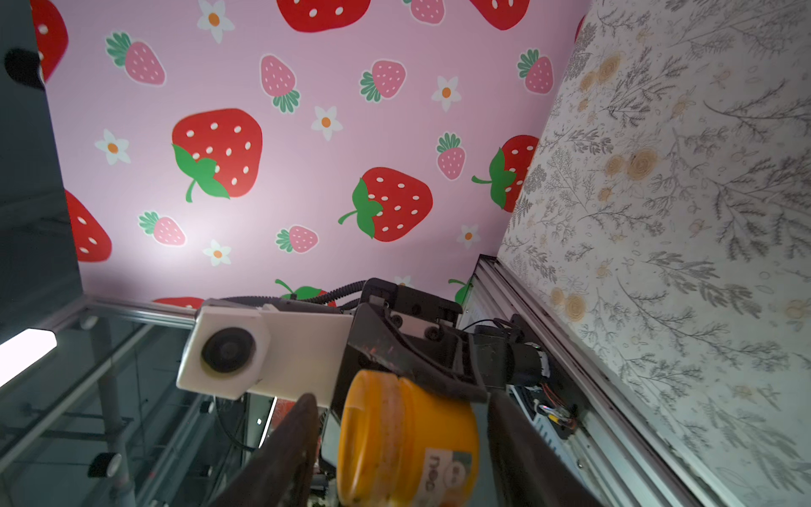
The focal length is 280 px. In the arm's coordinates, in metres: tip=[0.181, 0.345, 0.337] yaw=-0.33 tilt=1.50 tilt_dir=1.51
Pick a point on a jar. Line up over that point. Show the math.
Jar: at (408, 439)
Where the gripper would land: (402, 410)
Gap right in the image ≈ 0.015 m
Gap up in the image ≈ -0.012 m
Image right, in the arm's axes = (cos(yaw), sin(yaw)) = (cos(-0.33), sin(-0.33)) = (0.946, -0.324)
Image up, in the arm's axes = (-sin(yaw), cos(yaw)) = (0.324, 0.946)
Move = gap right × image right + gap up × image up = 0.015 × (0.946, -0.324) + (-0.012) × (0.324, 0.946) = (0.010, -0.016) m
Goal = tip + move = (0.181, 0.345) + (0.010, -0.016) = (0.191, 0.329) m
Distance to move = √(0.010² + (-0.016)²) = 0.019 m
Lined up to begin with (within 0.02 m)? 0.019 < 0.02, so yes
